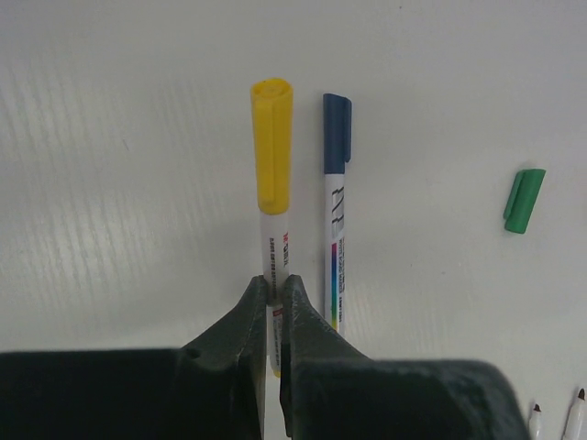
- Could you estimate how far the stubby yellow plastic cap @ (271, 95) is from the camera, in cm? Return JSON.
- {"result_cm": 9.6}
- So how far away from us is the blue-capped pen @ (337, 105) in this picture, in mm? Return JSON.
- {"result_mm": 180}
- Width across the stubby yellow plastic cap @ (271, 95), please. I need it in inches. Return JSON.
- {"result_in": 0.4}
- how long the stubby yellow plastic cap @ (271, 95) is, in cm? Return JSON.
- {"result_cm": 4.1}
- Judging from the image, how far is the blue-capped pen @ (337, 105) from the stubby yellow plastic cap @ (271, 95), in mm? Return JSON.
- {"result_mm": 91}
